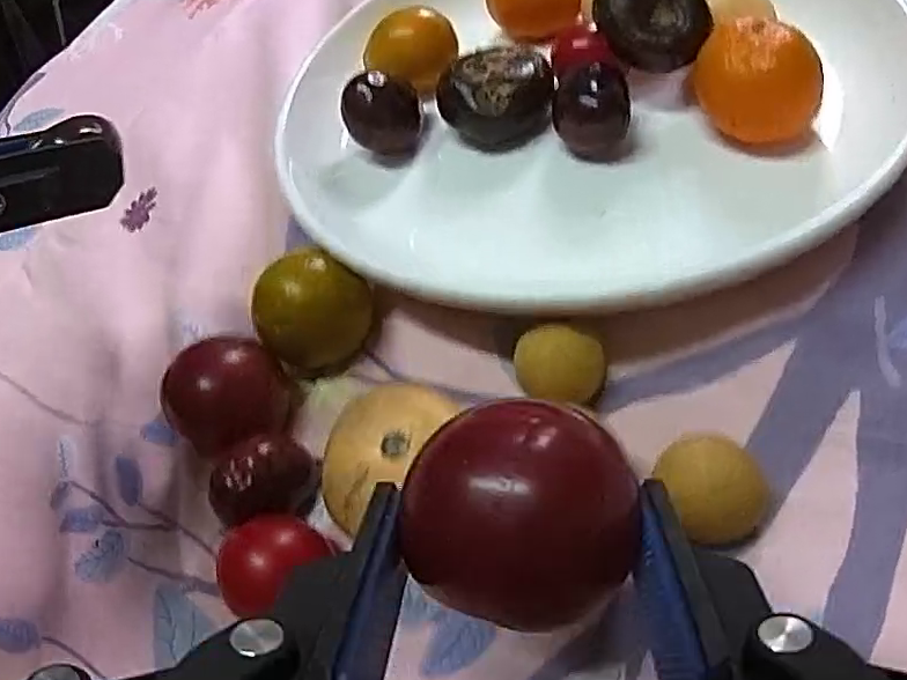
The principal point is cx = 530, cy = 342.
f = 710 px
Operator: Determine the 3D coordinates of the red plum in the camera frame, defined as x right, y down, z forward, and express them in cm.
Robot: (0.0, 2.8, 10.3)
